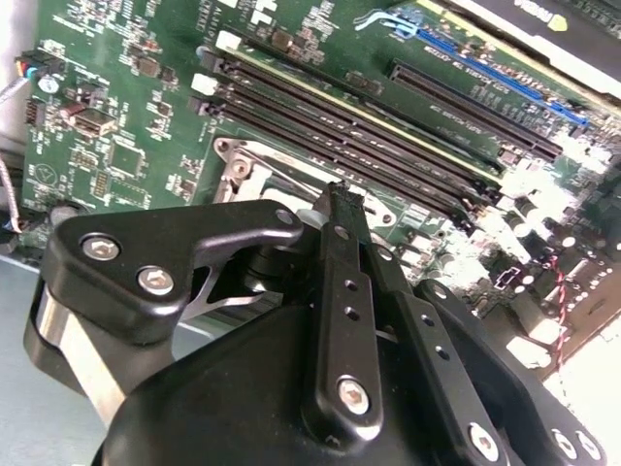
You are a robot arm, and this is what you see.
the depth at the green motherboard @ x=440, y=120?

183 millimeters.

